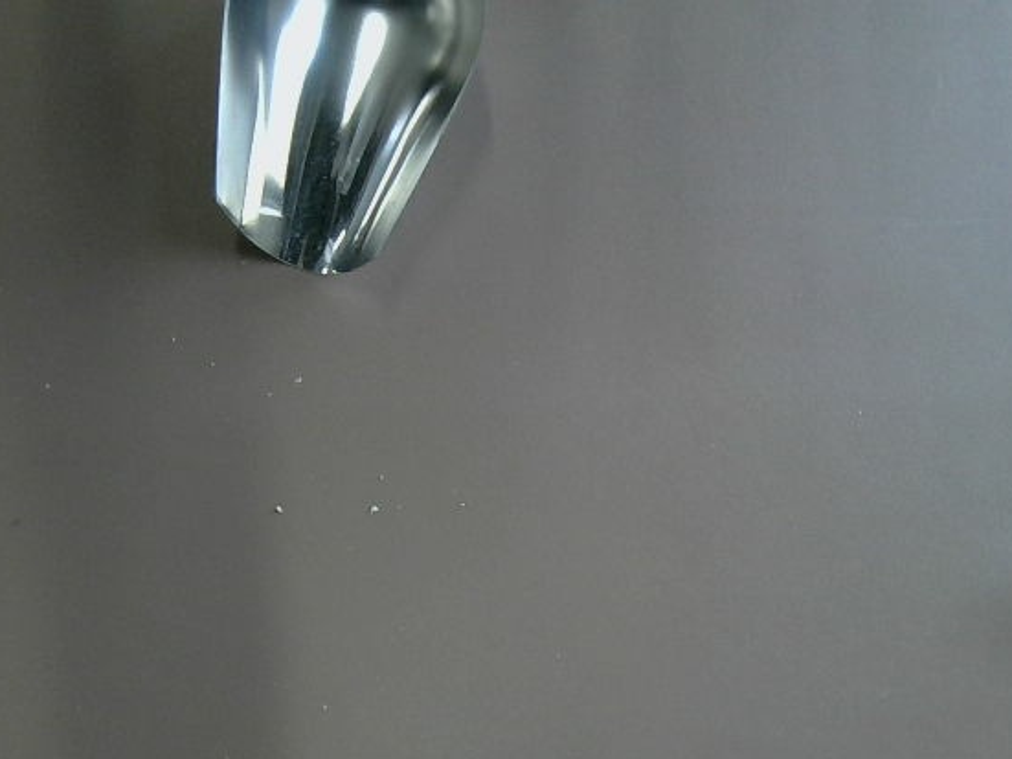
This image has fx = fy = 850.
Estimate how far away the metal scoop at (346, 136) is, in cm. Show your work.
Actual span ~ 8.8 cm
Edges: (217, 136), (441, 136)
Span in pixels = 441 - 217 = 224 px
Depth = focal length * actual span / span in pixels = 850 * 8.8 / 224 = 33.4 cm
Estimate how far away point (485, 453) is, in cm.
37.1
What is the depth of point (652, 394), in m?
0.378
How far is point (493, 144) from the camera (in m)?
0.369
